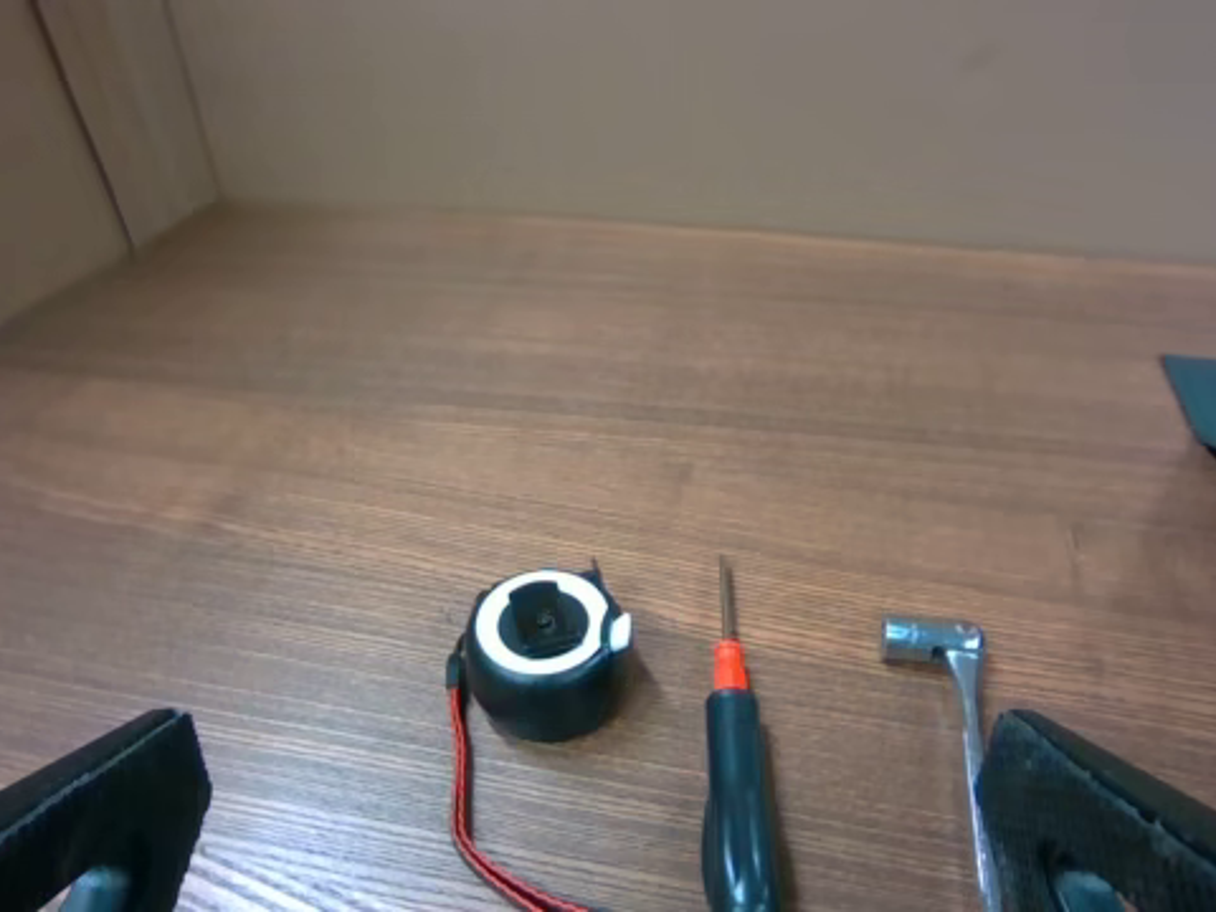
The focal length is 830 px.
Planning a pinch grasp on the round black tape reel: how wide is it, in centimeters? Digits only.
5.0
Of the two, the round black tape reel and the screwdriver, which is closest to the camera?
screwdriver
